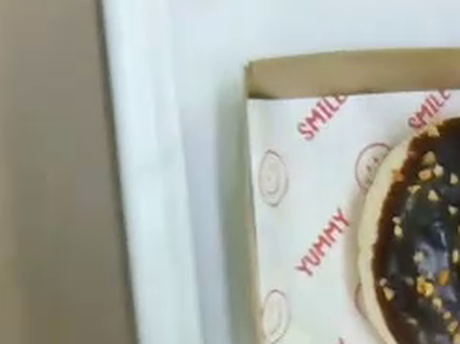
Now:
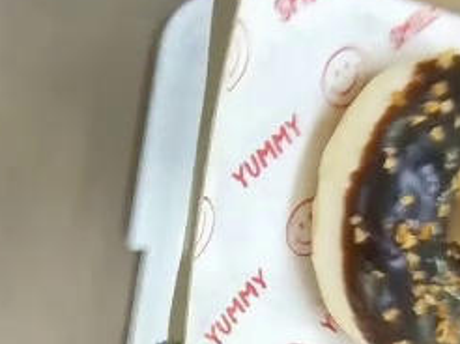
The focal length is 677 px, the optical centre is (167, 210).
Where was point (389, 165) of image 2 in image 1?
moved
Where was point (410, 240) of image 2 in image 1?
moved
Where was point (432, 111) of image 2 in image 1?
moved
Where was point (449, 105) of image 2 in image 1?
moved
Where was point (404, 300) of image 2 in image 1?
moved
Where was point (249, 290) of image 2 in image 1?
moved
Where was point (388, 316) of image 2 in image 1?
moved
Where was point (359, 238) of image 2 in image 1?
moved
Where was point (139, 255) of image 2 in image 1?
out of view
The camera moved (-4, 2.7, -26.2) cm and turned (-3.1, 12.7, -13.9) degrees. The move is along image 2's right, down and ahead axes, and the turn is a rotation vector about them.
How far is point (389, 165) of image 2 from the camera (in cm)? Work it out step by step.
In image 1: it moved, so can't triangulate
Depth by eye ≈ 17.0 cm
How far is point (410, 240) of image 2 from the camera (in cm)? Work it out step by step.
In image 1: it moved, so can't triangulate
Depth by eye ≈ 17.3 cm
